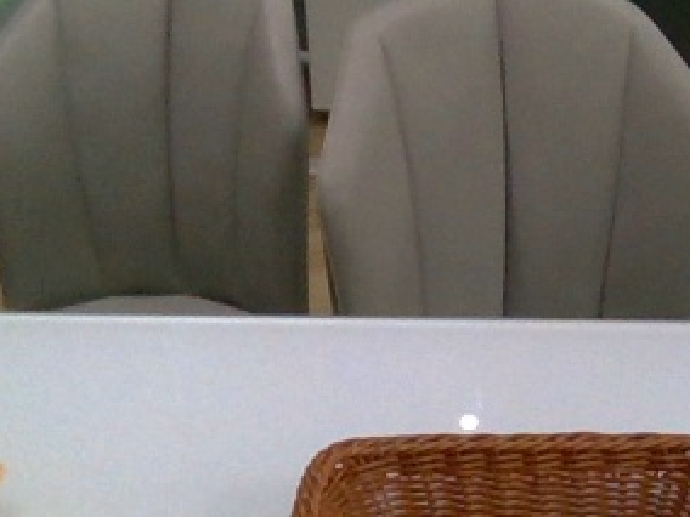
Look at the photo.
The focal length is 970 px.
1. Depth estimate for the spot at pixel x=195, y=32, please. Answer in centimetres. Digits only.
113.8
2. Tell me the distance between the camera and the spot at pixel x=392, y=27. Answer in centimetres. Digits only.
100.6
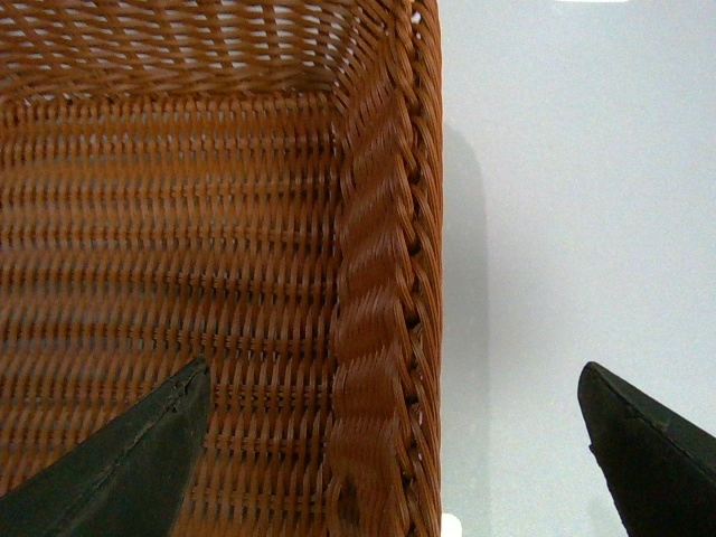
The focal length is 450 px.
3. Depth estimate for the spot at pixel x=350, y=352, please. Answer in centimetres. Digits only.
17.5
4. Tell me the distance between the camera and the spot at pixel x=580, y=284. Answer in centimetres. Digits only.
21.5
